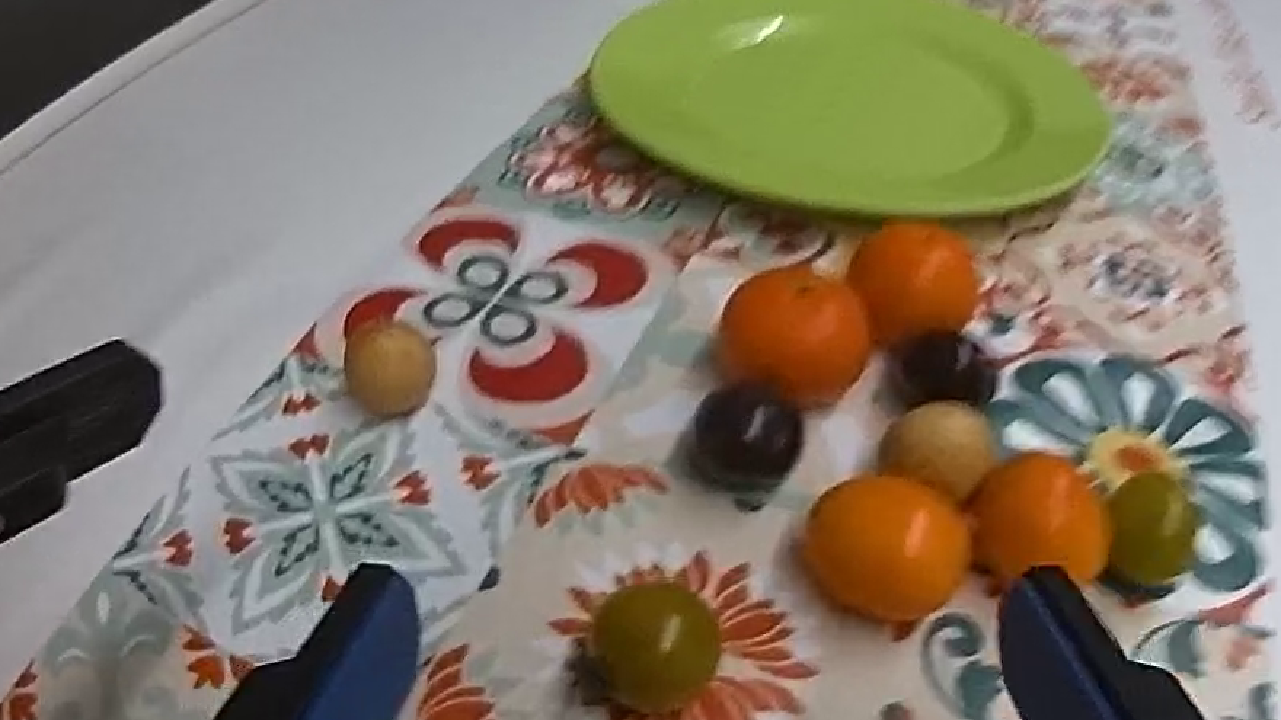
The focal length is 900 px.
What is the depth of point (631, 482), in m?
0.222
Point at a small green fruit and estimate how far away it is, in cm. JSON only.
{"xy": [1152, 524], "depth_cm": 18.8}
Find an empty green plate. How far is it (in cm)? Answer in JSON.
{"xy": [850, 95], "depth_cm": 37.5}
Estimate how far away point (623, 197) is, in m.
0.320
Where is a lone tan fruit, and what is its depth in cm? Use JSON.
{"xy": [387, 367], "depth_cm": 22.7}
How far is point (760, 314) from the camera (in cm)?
23.1
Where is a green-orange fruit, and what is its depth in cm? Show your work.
Location: (654, 643)
Endpoints: (590, 621), (715, 674)
Span in the image = √((715 - 590)² + (674 - 621)²) = 136 px
Real span ≈ 2.7 cm
Depth = focal length × real span / span in the image = 900 × 2.7 / 136 = 17.9 cm
